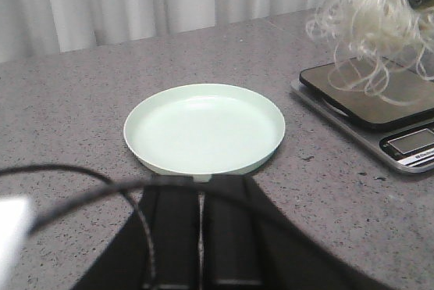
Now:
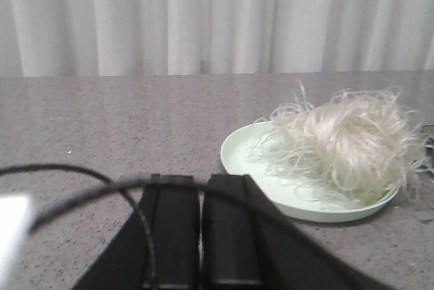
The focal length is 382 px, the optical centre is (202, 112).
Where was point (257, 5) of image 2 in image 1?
out of view
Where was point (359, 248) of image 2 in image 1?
hidden
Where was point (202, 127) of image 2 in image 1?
[105, 105]
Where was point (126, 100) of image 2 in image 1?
[20, 89]
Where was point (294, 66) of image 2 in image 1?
[190, 24]
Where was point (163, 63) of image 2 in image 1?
[55, 40]
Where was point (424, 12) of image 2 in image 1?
out of view
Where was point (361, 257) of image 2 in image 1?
hidden
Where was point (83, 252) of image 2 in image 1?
out of view
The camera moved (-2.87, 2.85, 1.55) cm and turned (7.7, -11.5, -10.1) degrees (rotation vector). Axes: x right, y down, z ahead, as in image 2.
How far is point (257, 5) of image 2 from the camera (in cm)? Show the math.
Match in image 1: out of view, so can't triangulate
Estimated depth ≈ 70.0 cm
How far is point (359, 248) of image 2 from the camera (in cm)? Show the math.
Match in image 1: hidden, so can't triangulate
Estimated depth ≈ 32.0 cm
